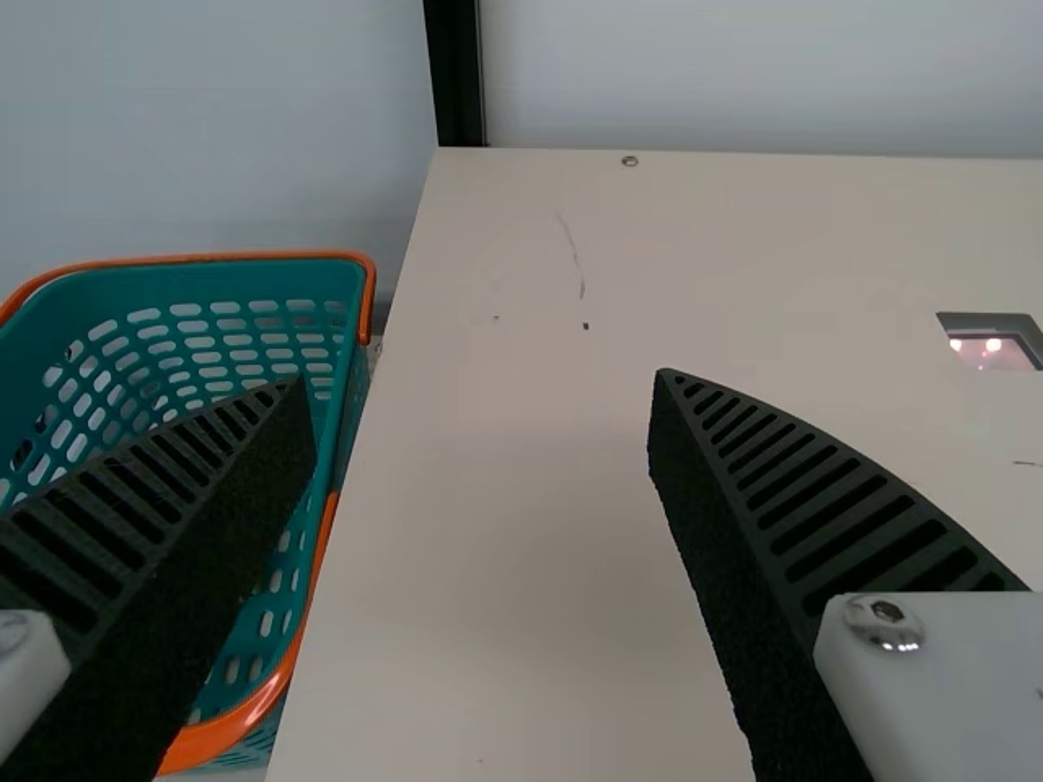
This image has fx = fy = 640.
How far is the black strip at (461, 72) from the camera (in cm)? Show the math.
Real size ≈ 4.1 cm
Edges: (431, 74), (481, 71)
Apparent size = √((481 − 431)² + (74 − 71)²) = 50 px
Depth = focal length × real size / apparent size = 640 × 4.1 / 50 = 52.5 cm
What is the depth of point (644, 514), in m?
0.323
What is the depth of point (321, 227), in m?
0.689
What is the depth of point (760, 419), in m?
0.109
